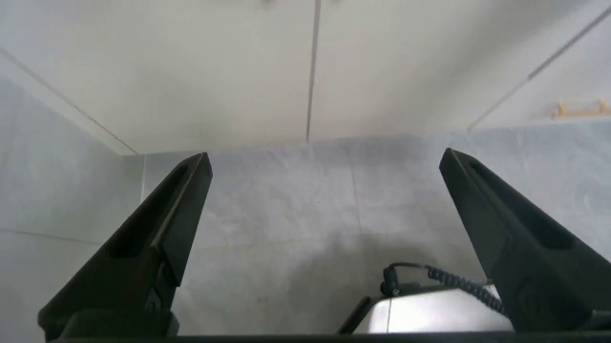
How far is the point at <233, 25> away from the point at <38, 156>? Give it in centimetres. About 36.7 cm.
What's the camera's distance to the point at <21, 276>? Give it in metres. About 0.426 m.
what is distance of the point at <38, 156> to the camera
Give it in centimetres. It's about 46.9 cm away.
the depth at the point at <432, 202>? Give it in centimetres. Depth: 80.6 cm.
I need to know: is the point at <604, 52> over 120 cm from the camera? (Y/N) N.
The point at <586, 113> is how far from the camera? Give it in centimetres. It's roughly 71.8 cm from the lens.
